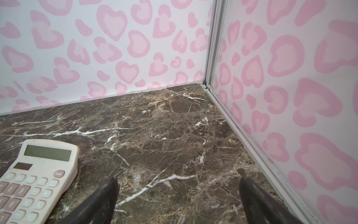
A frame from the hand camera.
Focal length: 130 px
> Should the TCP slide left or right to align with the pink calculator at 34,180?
left
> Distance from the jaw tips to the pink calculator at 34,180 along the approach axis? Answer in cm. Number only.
8.1
